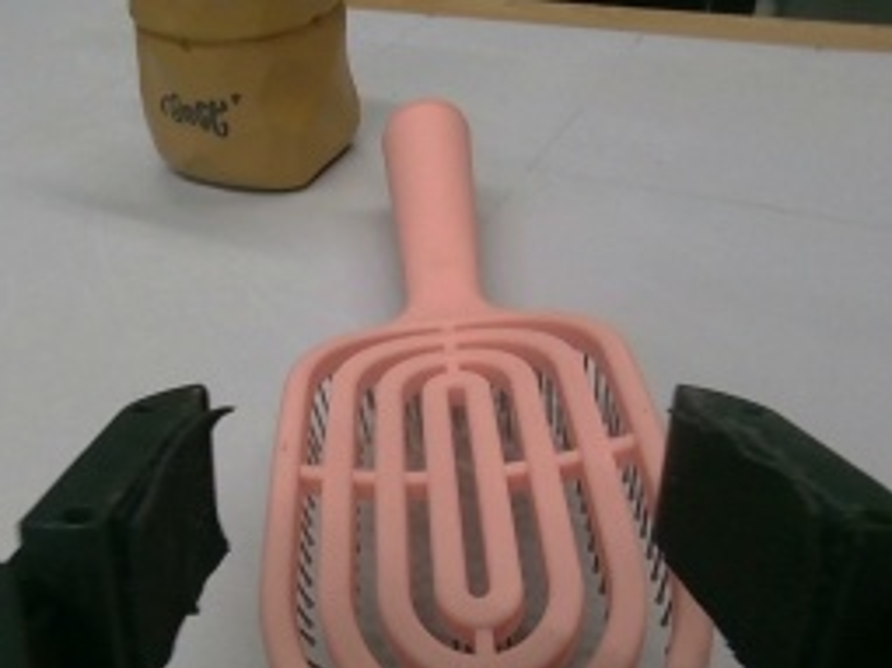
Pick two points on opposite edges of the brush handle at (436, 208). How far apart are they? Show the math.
Physical size ≈ 2.3 cm
Edge pixels: (395, 213), (475, 204)
Apparent size = sqrt((475 - 395)^2 + (213 - 204)^2) = 81 px
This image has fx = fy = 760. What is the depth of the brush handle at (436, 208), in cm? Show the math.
Depth = focal length * physical size / apparent size = 760 * 2.3 / 81 = 21.6 cm
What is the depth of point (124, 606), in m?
0.071
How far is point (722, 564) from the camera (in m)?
0.086
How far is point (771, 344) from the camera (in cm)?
20.5
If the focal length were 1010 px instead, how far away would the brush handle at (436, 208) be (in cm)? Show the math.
Depth = focal length * physical size / apparent size = 1010 * 2.3 / 81 = 28.7 cm
